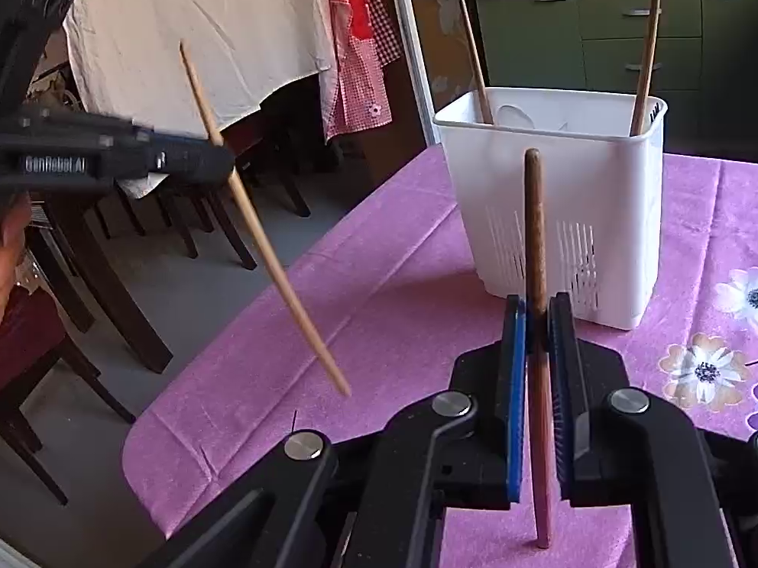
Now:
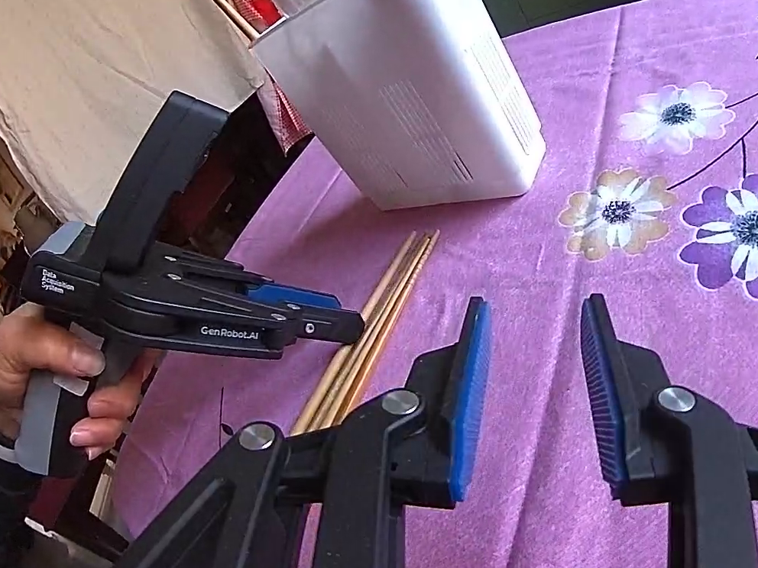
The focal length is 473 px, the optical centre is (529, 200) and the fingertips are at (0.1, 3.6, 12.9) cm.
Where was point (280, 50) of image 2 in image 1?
[473, 147]
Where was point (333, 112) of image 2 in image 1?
[498, 213]
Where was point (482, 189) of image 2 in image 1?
[599, 317]
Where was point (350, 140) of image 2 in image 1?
[497, 237]
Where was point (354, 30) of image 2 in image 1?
[567, 173]
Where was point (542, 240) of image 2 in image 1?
[643, 378]
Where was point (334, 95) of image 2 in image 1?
[508, 204]
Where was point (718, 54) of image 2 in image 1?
out of view
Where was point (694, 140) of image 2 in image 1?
out of view
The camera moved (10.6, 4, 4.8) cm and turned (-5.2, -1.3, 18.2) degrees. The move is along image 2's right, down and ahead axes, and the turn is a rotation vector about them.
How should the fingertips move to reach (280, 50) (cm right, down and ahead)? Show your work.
In image 1: (473, 147)
Lens distortion: too large to triangulate
Depth ≈ 24.2 cm
Right of the camera ≈ -14.8 cm
Down from the camera ≈ -8.9 cm
Offset = (right, down, depth) − fingertips = (-14.8, -8.9, 24.2) − (0.1, 3.6, 12.9) = (-14.9, -12.5, 11.3) cm
Between the fingers? no
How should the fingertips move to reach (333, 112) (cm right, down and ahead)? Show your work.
In image 1: (498, 213)
Lens distortion: too large to triangulate
Depth ≈ 27.1 cm
Right of the camera ≈ -12.1 cm
Down from the camera ≈ -5.4 cm
Offset = (right, down, depth) − fingertips = (-12.1, -5.4, 27.1) − (0.1, 3.6, 12.9) = (-12.2, -9.0, 14.2) cm
Between the fingers? no
